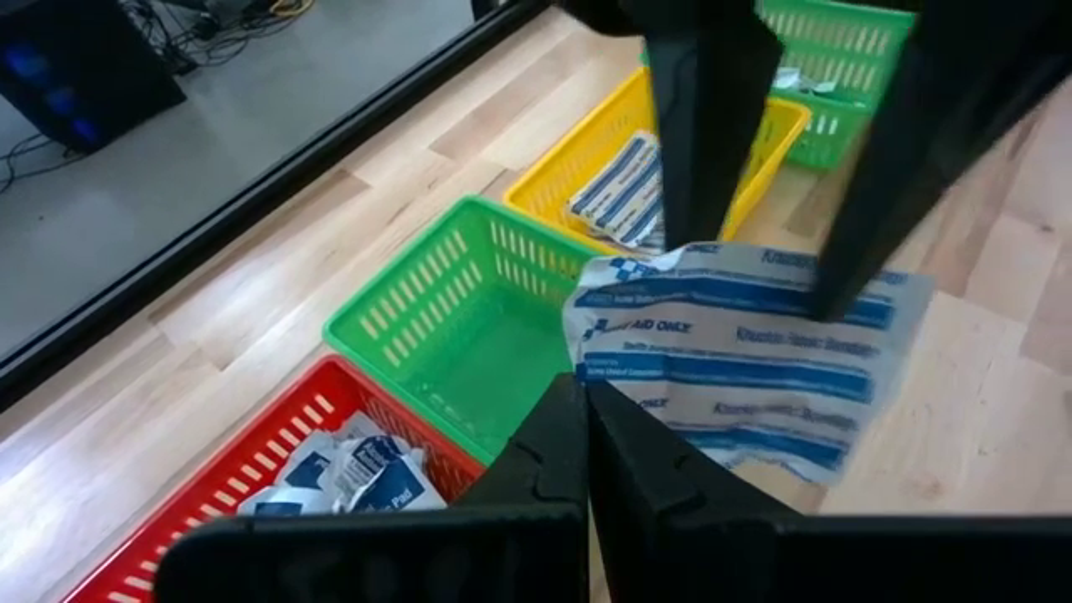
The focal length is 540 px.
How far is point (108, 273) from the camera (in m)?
1.75
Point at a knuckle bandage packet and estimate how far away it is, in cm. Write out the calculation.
Location: (767, 384)
Opposite edges: (565, 323), (898, 384)
Span in pixels = √((898 - 565)² + (384 - 323)²) = 339 px
Actual span ≈ 7.2 cm
Distance = focal length · actual span / span in pixels = 540 · 7.2 / 339 = 11.5 cm
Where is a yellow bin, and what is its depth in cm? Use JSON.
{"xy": [572, 164], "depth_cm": 32.9}
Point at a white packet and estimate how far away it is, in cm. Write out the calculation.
Location: (280, 501)
Opposite edges: (247, 500), (330, 500)
Span in pixels = 330 - 247 = 83 px
Actual span ≈ 3.4 cm
Distance = focal length · actual span / span in pixels = 540 · 3.4 / 83 = 22.1 cm
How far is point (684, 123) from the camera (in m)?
0.12
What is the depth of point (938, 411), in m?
0.25
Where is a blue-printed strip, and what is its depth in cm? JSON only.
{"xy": [700, 292], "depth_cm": 11.0}
